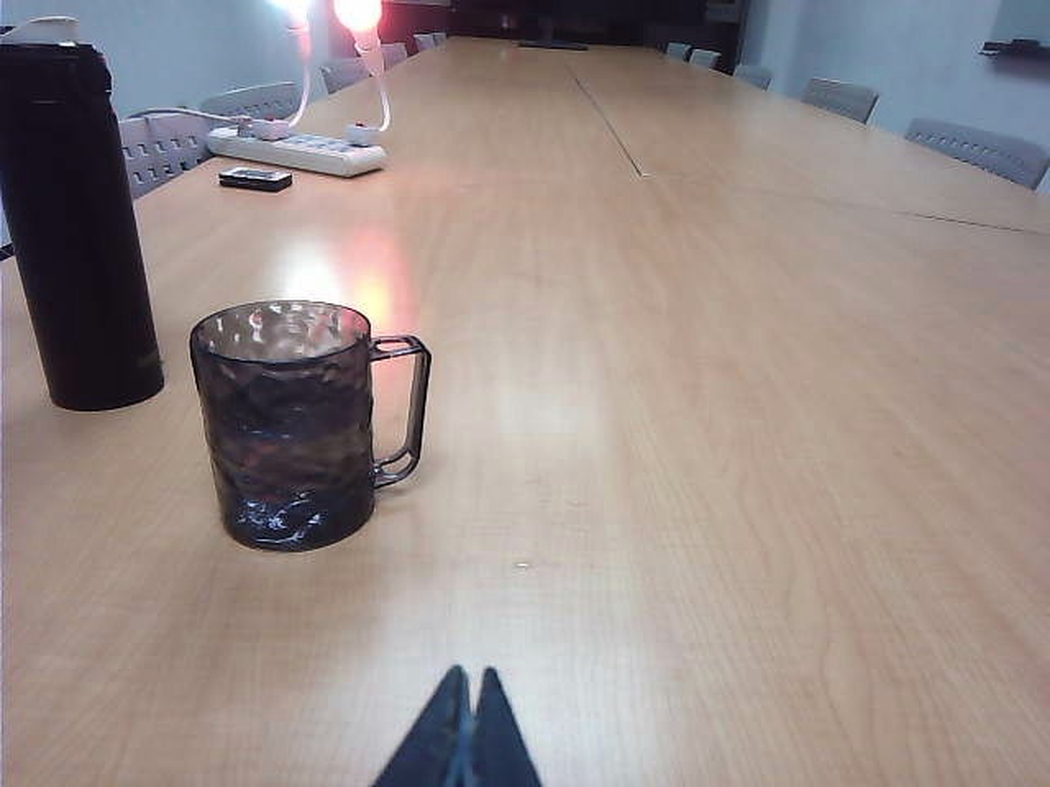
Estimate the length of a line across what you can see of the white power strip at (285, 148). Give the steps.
True span: about 28.1 cm
Edges: (209, 135), (382, 165)
Span in the image = sqrt((382 - 209)^2 + (165 - 135)^2) = 176 px
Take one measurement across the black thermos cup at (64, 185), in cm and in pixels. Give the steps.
True span: about 20.3 cm
Edges: (39, 44), (104, 409)
Span in the image = sqrt((104 - 39)^2 + (409 - 44)^2) = 371 px
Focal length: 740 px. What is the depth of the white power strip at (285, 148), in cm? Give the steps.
Depth = focal length * true span / span in the image = 740 * 28.1 / 176 = 118.1 cm
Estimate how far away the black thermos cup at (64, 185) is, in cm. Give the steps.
Depth = focal length * true span / span in the image = 740 * 20.3 / 371 = 40.5 cm
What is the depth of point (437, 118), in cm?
170.8
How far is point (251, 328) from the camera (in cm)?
36.1
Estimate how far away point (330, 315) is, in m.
0.367
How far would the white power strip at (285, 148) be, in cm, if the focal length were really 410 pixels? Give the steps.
Depth = focal length * true span / span in the image = 410 * 28.1 / 176 = 65.5 cm
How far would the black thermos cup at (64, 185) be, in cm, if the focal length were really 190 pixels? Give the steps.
Depth = focal length * true span / span in the image = 190 * 20.3 / 371 = 10.4 cm
